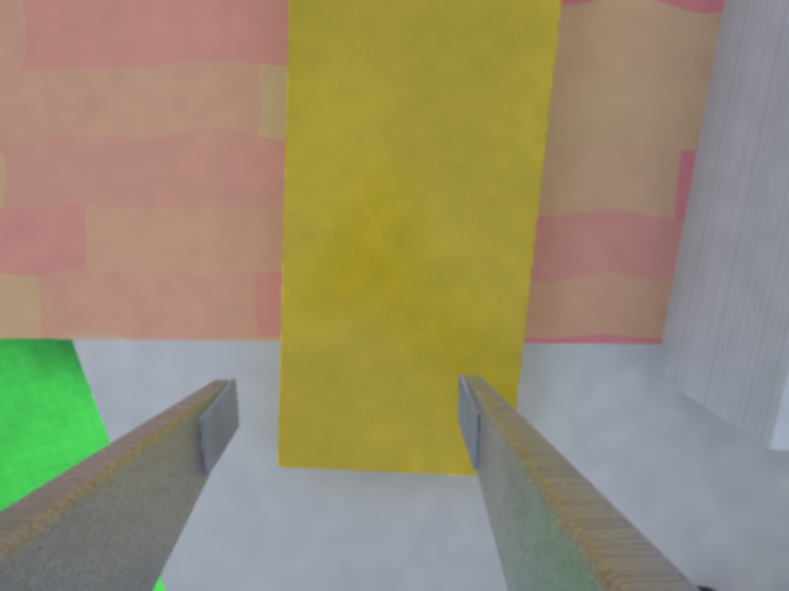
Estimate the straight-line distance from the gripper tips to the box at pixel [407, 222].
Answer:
It measures 0.096 m.
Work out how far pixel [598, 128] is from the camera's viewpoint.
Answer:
Its depth is about 0.246 m.
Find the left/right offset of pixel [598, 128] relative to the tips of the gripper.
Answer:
0.111 m right, roughly.
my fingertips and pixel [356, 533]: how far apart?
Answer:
My estimate: 0.159 m.
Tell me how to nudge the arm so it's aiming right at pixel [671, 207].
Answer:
Go 0.150 m right and 0.053 m up.
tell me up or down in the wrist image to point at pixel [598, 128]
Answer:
In the picture, up.
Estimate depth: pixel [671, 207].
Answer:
I'd say 0.253 m.
